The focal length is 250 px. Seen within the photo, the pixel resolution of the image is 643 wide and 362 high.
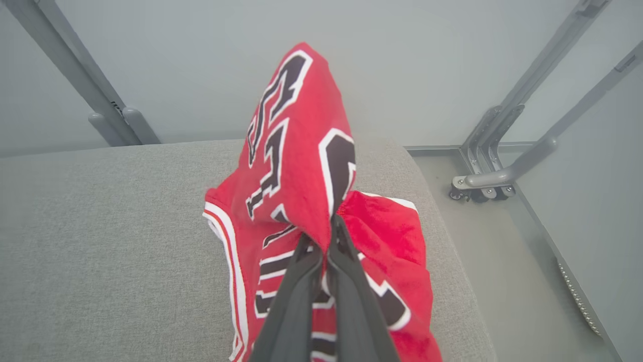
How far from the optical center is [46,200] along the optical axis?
0.314 meters

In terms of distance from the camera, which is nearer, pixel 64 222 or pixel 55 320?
pixel 55 320

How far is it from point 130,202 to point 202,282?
15.5 centimetres

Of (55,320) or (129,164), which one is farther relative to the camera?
(129,164)

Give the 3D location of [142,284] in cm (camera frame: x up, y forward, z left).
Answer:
(-9.2, 26.2, 19.1)

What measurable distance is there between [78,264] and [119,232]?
0.051 meters

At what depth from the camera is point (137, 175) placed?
1.143 ft

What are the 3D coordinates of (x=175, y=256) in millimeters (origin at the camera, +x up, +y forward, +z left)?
(-65, 282, 167)

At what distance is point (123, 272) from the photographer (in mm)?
268

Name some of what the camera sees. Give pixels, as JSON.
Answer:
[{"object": "garment", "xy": [296, 166]}]

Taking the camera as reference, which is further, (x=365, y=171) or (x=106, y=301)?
(x=365, y=171)

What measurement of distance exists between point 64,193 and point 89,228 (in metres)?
0.081

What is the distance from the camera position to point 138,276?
0.875 feet

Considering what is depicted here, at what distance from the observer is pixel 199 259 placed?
11.14 inches

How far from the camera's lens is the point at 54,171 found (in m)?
0.347

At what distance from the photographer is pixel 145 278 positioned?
266mm

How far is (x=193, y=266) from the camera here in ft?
0.909

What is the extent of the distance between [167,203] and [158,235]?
0.047 meters
